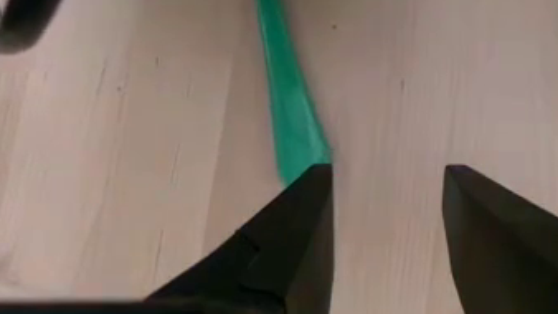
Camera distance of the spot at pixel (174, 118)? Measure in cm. 23.6 centimeters.
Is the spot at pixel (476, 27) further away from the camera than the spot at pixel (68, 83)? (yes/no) No.
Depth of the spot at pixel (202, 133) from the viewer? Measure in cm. 23.3 centimeters.
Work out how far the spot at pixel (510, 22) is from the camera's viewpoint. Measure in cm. 20.4 centimeters.
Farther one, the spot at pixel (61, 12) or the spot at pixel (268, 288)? The spot at pixel (61, 12).
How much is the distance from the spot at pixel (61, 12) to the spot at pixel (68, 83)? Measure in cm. 3.3 centimeters.
